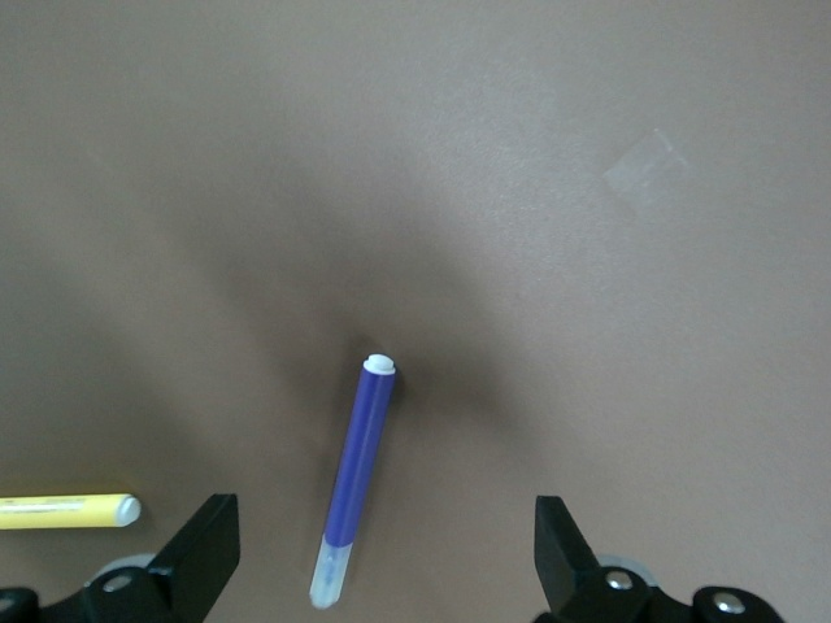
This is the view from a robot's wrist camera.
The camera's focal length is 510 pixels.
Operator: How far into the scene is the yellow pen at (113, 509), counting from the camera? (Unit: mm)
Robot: 250 millimeters
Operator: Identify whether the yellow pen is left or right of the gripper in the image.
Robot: left
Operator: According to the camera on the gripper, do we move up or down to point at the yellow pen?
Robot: down
